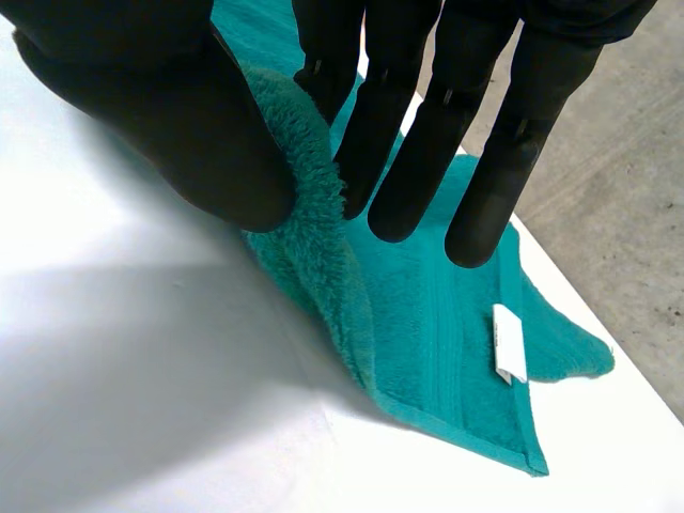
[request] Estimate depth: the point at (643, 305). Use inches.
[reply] Around 21.4 inches.
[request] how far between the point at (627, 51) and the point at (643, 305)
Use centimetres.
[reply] Around 33.6 centimetres.
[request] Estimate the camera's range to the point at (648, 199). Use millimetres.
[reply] Around 540 millimetres.
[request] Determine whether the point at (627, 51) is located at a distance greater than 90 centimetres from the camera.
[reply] No.
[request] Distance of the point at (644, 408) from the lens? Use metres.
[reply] Around 0.451 metres.
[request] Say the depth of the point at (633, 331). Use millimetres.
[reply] Around 551 millimetres.
